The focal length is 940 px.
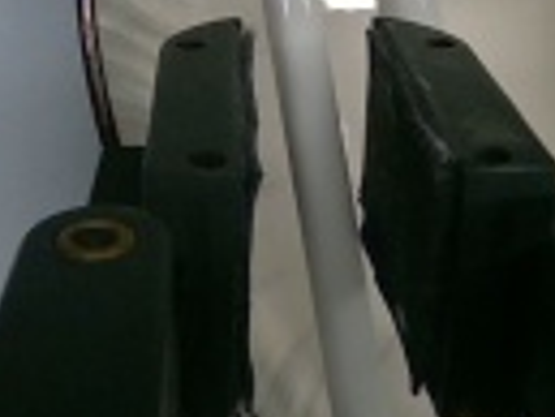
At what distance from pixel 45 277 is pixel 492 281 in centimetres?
3.5

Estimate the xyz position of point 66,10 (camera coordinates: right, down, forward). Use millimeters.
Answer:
(-31, -29, 135)

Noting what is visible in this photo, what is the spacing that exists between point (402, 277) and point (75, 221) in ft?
0.10

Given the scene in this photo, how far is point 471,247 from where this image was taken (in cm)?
7.6

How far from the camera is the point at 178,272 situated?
74mm

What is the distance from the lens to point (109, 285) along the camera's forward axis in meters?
0.07

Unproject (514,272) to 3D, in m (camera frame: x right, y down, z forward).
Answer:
(0.019, 0.005, 0.077)

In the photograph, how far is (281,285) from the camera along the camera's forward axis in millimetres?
113

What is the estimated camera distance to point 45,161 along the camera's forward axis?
5.13 inches

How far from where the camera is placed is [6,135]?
13.0cm

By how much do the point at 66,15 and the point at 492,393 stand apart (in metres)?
0.09

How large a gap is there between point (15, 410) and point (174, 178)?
0.03 meters

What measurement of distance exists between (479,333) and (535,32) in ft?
0.28

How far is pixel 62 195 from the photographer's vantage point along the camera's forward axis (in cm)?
13.0

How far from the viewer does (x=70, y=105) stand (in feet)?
0.43

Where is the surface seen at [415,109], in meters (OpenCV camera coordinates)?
(0.012, -0.009, 0.084)

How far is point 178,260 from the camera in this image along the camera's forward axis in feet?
0.24
